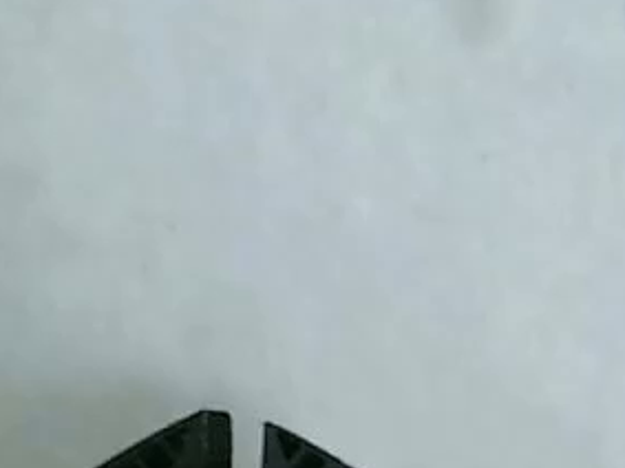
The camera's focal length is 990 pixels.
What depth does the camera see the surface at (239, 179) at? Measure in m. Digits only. 0.176
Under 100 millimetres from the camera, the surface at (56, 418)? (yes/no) No.
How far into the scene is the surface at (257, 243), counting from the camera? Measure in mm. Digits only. 173
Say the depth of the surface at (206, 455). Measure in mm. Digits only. 128
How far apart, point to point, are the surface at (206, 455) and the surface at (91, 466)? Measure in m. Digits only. 0.041
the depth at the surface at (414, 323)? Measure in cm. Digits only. 17.1
